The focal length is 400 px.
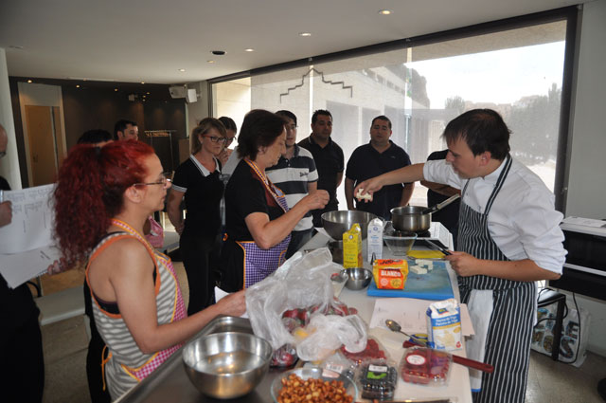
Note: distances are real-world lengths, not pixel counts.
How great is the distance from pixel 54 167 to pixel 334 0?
29.8ft

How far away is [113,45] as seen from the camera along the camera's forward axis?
186 inches

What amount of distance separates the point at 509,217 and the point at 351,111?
12.1ft

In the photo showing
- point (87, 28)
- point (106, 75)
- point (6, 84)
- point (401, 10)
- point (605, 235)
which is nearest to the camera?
point (605, 235)

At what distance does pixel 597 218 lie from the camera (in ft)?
10.00

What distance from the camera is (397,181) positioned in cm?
227

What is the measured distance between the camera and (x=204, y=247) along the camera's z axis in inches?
111

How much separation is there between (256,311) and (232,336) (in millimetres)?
113

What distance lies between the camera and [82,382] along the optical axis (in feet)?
8.45

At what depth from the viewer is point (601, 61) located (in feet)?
9.63

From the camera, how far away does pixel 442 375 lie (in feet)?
3.30

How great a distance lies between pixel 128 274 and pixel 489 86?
371cm

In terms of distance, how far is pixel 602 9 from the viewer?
2.93 m

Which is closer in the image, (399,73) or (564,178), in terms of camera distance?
(564,178)

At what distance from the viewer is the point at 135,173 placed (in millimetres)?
1165

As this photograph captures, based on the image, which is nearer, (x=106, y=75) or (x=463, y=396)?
(x=463, y=396)

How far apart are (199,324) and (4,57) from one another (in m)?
5.43

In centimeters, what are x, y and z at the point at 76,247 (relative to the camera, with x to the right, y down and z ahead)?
(-66, 13, 115)

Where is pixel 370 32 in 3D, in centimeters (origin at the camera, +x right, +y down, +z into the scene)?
(70, -174, 409)

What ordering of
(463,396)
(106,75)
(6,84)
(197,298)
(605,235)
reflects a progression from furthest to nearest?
(106,75), (6,84), (197,298), (605,235), (463,396)

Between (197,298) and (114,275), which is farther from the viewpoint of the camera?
(197,298)

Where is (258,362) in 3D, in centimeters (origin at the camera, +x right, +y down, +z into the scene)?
(-12, 42, 104)

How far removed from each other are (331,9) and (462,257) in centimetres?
259
